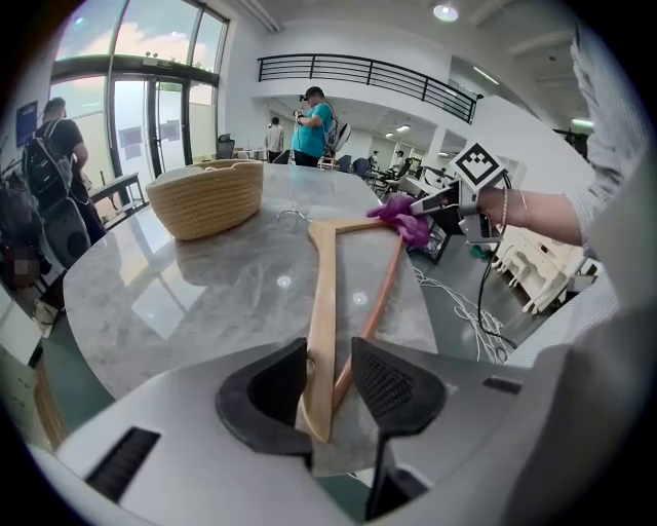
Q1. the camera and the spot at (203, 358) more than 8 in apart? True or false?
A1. false

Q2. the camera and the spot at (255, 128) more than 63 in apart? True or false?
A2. true

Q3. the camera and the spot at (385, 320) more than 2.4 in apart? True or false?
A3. true

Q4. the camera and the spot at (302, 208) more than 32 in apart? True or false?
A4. false

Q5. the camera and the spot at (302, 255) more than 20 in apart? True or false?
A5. false

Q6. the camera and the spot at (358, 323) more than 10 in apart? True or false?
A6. false

